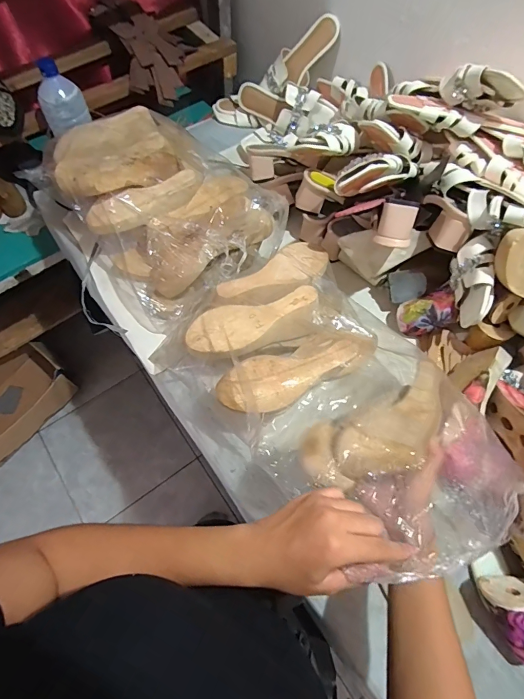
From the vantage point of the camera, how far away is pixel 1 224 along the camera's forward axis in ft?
3.169

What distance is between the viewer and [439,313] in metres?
0.613

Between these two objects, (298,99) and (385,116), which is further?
(298,99)

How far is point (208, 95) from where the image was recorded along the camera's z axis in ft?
4.161

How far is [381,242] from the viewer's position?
1.867 feet

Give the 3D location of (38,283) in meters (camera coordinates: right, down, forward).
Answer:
(-0.828, -0.246, 1.419)

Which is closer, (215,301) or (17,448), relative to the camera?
(215,301)

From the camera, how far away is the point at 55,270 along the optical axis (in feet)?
4.742

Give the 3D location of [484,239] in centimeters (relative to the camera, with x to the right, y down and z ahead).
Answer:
(32.8, -16.2, 56.3)

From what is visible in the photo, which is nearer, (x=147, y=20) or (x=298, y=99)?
(x=298, y=99)

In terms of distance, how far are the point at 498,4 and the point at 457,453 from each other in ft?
2.186

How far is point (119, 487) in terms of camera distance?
1317mm

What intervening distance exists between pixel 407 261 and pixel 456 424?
283 mm

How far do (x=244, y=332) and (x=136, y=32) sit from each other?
2.777 ft

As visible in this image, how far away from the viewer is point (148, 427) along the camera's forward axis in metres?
1.401

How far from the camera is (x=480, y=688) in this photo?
48.2 centimetres

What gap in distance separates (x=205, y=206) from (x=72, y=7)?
0.763 meters

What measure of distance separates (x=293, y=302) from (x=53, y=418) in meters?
1.144

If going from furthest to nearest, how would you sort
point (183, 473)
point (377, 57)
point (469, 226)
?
point (183, 473), point (377, 57), point (469, 226)

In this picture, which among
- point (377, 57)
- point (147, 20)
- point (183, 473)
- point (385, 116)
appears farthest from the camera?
point (183, 473)

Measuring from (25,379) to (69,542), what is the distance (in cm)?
128.2

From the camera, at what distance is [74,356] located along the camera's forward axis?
1.371 metres

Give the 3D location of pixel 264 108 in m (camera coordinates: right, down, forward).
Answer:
(0.005, -0.569, 0.903)
